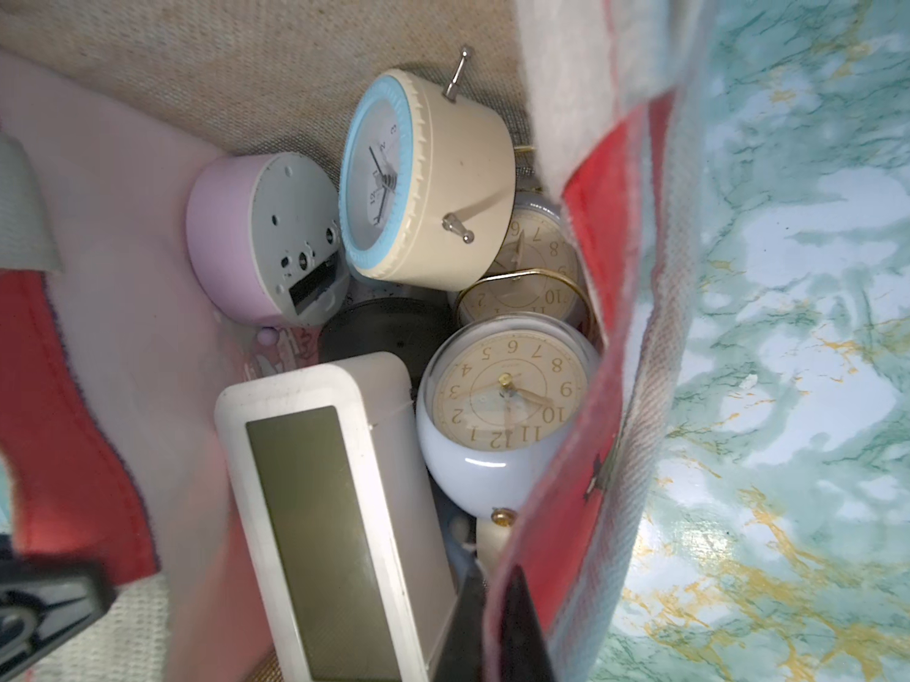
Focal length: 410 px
Prompt: Is the cream dial at (511, 388) leftward or rightward of the gripper?
Response: Right!

Prompt: fingertips to the cream dial at (511, 388), forward component along the gripper's axis only? In mm, please.
Response: Still 88 millimetres.

